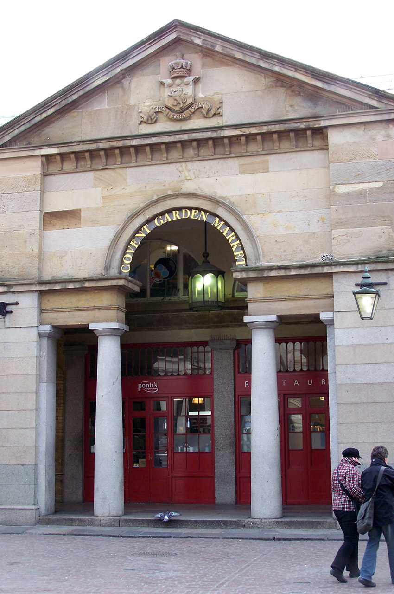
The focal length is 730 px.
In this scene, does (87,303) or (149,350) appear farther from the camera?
(149,350)

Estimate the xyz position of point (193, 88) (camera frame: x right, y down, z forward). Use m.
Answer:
(-0.08, -4.24, 14.79)

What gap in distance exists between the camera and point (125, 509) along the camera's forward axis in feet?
51.1

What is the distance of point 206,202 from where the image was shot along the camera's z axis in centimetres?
1445

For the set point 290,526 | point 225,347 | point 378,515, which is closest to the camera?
point 378,515

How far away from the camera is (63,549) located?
12.0 meters

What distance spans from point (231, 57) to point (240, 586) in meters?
10.1

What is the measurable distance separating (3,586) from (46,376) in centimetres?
582

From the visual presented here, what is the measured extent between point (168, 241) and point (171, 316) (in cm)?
198

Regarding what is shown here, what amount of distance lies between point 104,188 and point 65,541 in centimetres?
694

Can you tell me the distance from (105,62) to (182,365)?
23.1 ft

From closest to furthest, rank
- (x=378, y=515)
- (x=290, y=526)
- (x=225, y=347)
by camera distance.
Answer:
1. (x=378, y=515)
2. (x=290, y=526)
3. (x=225, y=347)

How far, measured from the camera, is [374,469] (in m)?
8.93

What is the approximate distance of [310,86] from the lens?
553 inches

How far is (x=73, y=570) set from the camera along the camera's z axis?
1030 cm

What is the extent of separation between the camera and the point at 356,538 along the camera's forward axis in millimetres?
9195

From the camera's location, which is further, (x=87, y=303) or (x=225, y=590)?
(x=87, y=303)

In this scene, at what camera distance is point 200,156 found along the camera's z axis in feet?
48.0

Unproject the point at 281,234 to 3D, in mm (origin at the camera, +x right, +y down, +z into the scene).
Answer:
(1616, -1207, 13969)

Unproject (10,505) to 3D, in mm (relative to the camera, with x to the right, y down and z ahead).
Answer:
(-3681, 4102, 14344)

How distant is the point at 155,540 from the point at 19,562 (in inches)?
103

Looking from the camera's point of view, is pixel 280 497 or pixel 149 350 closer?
pixel 280 497

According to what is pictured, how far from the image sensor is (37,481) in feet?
47.4
